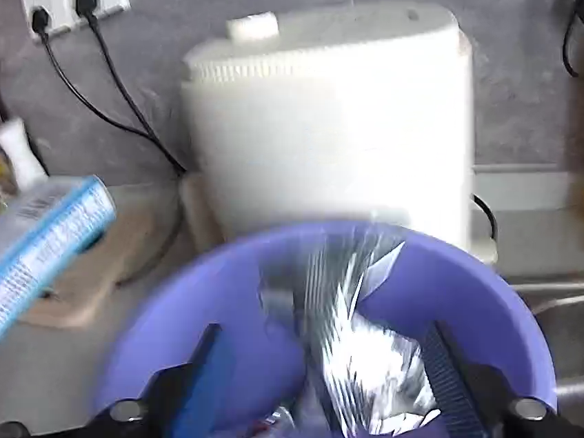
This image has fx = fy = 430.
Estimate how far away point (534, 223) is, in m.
0.460
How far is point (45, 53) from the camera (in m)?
0.469
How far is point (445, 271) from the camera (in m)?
0.204
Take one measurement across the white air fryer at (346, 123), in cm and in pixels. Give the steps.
Real span ≈ 18.2 cm
Opposite edges: (189, 120), (472, 126)
Span in pixels = √((472 - 189)² + (126 - 120)²) = 283 px
